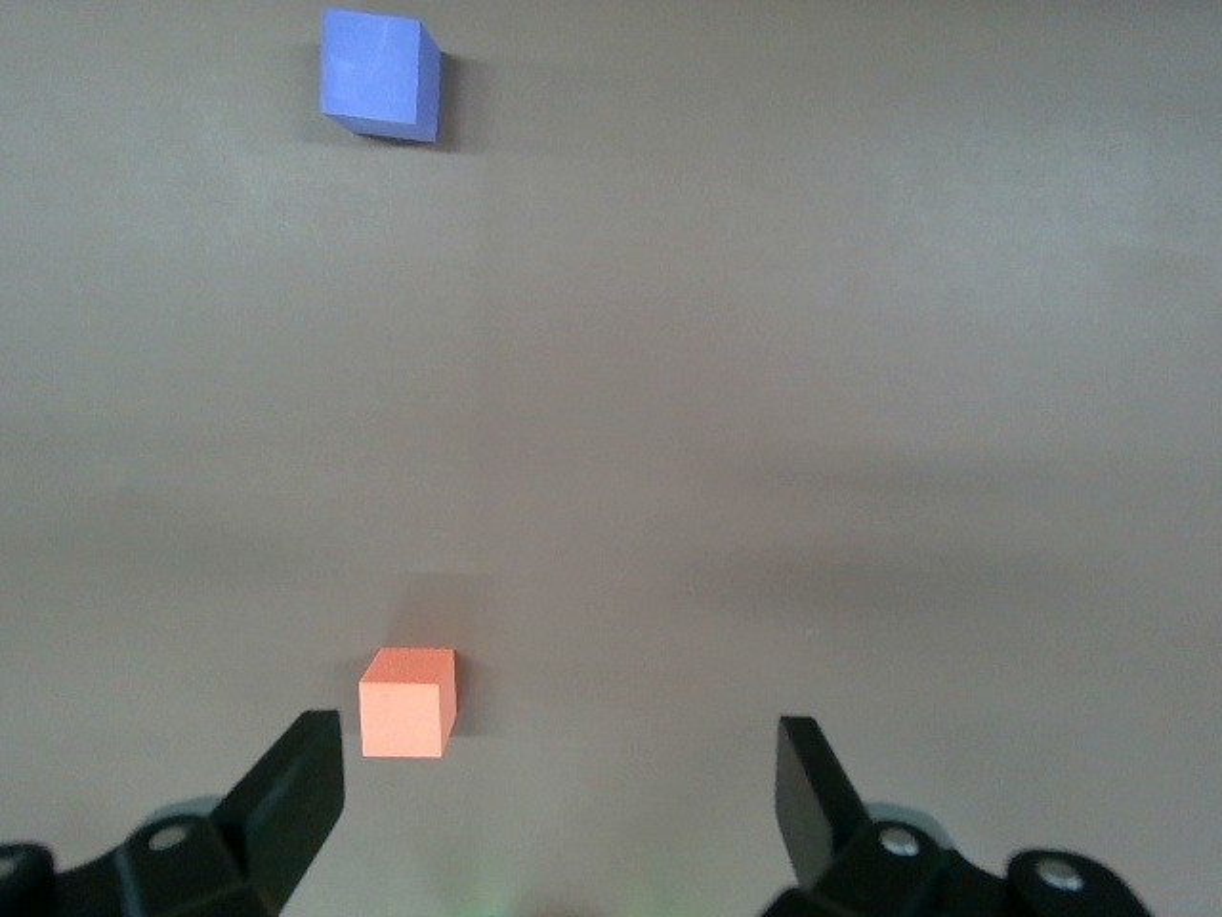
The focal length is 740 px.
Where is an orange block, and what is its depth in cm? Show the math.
Position in the image: (409, 705)
Edge pixels: (407, 648), (407, 755)
Span in the image = 755 - 648 = 107 px
Physical span ≈ 8.1 cm
Distance from the camera = focal length × physical span / span in the image = 740 × 8.1 / 107 = 56.0 cm
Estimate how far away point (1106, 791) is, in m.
0.650
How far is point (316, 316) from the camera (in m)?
0.542
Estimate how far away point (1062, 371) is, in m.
0.567
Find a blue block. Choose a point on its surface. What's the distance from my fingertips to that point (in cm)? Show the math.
Where the fingertips would meet: at (567, 730), depth ≈ 16.4 cm
Blue block: at (379, 90), depth ≈ 45.7 cm
Ahead = object depth - fingertip depth = 45.7 - 16.4 = 29.3 cm
Right of the fingertips ≈ -13.7 cm
Down from the fingertips ≈ -29.1 cm
Total distance = √(ahead² + right² + down²) = √(29.3² + (-13.7)² + (-29.1)²) = 43.5 cm
